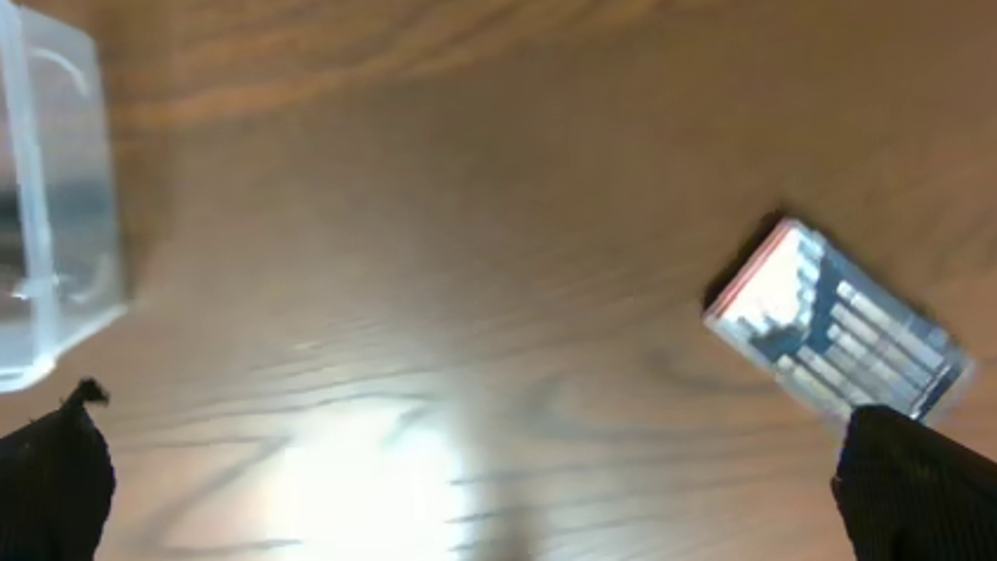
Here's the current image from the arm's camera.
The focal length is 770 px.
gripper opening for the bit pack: 76 mm.
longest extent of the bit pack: 137 mm.
